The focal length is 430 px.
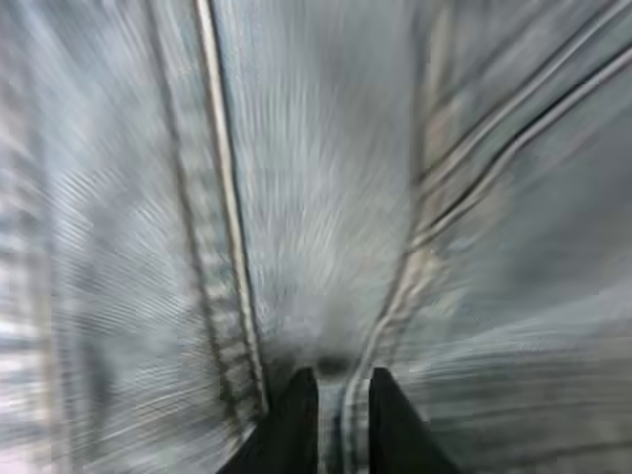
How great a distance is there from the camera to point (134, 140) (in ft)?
0.331

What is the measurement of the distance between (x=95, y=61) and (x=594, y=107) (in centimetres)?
11.6

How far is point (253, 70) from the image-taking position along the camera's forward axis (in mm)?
96

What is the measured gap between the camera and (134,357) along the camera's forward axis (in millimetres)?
113

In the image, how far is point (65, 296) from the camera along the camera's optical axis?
11.1 centimetres

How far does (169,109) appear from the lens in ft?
0.323

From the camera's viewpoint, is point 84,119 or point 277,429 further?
point 84,119

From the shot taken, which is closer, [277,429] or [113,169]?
[277,429]

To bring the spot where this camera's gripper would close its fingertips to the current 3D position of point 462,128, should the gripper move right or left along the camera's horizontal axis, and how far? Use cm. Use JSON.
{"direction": "right", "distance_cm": 2.9}

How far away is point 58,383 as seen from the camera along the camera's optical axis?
11.5 centimetres

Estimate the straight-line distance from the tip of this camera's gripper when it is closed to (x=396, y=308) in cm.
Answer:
2.6

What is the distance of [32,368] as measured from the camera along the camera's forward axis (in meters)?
0.115

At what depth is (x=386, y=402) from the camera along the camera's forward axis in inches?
2.92

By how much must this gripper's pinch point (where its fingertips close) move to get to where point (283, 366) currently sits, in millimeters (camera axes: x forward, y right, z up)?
(17, -14, 0)

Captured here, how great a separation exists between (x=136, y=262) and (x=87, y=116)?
0.035 m

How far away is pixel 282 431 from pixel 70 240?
0.244 ft

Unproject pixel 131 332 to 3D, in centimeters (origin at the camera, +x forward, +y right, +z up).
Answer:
(11.2, -4.7, -2.4)

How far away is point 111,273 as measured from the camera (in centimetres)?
10.9

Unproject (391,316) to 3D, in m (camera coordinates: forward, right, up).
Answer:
(0.110, 0.020, -0.021)

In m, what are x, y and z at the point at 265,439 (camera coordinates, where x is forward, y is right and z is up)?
(0.064, -0.007, -0.030)

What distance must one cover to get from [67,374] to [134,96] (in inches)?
2.88

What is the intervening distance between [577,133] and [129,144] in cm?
10.7

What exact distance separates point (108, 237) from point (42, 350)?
1.41 inches
